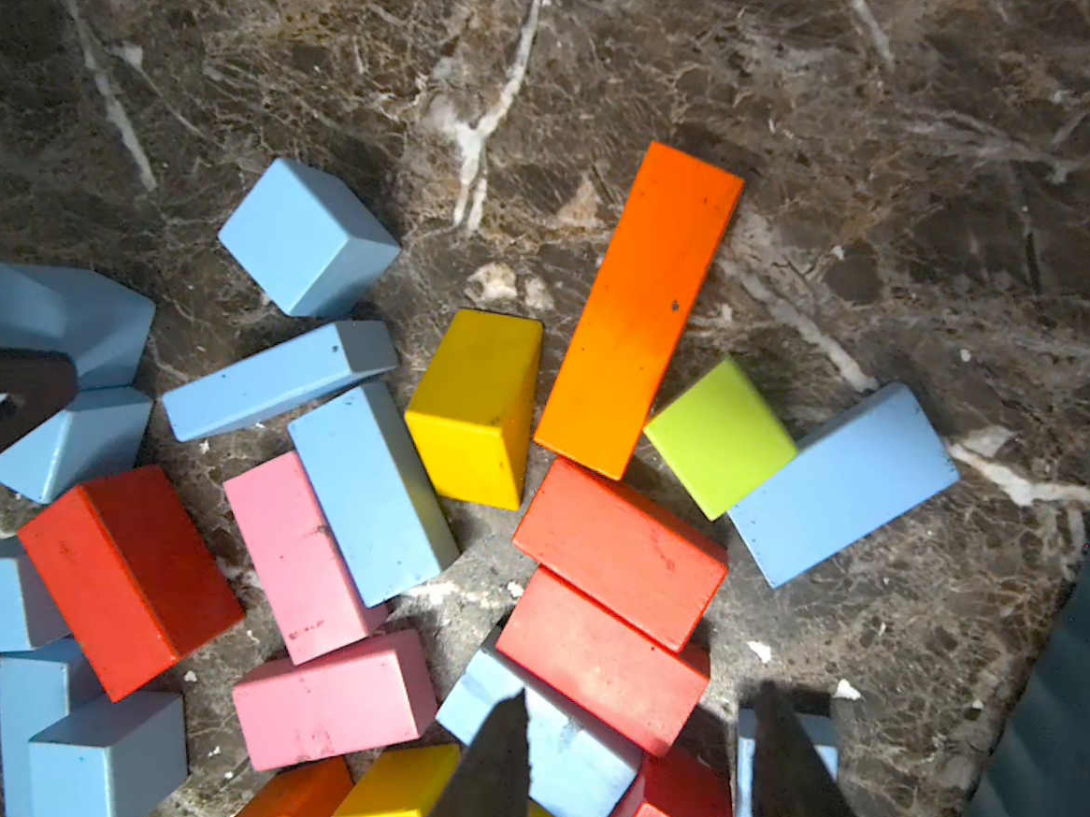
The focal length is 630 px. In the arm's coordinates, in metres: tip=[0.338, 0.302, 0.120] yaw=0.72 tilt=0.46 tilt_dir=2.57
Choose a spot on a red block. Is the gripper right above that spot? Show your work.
Red block: pixel (115, 545)
Going straight down, the gripper lands at: (680, 546)
Error right in the image ≈ -0.173 m
Error up in the image ≈ -0.003 m
Image right, in the arm's axes = (cos(yaw), sin(yaw)) = (cos(0.72), sin(0.72)) = (0.752, 0.659)
Image up, in the arm's axes = (-sin(yaw), cos(yaw)) = (-0.659, 0.752)
Move = error right × image right + error up × image up = -0.173 × (0.752, 0.659) + (-0.003) × (-0.659, 0.752) = (-0.128, -0.116) m
Goal = tip + move = (0.338, 0.302) + (-0.128, -0.116) = (0.210, 0.186) m
Distance to move = √((-0.128)² + (-0.116)²) = 0.173 m
Lined up (within 0.02 m)? 0.173 ≥ 0.02, so no
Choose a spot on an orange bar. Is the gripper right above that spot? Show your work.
Orange bar: pixel (682, 194)
Going straight down, the gripper lands at: (680, 546)
Error right in the image ≈ 0.000 m
Error up in the image ≈ 0.094 m
Image right, in the arm's axes = (cos(yaw), sin(yaw)) = (cos(0.72), sin(0.72)) = (0.752, 0.659)
Image up, in the arm's axes = (-sin(yaw), cos(yaw)) = (-0.659, 0.752)
Move = error right × image right + error up × image up = 0.000 × (0.752, 0.659) + 0.094 × (-0.659, 0.752) = (-0.062, 0.071) m
Goal = tip + move = (0.338, 0.302) + (-0.062, 0.071) = (0.276, 0.373) m
Distance to move = √((-0.062)² + 0.071²) = 0.094 m
Lined up (within 0.02 m)? 0.094 ≥ 0.02, so no
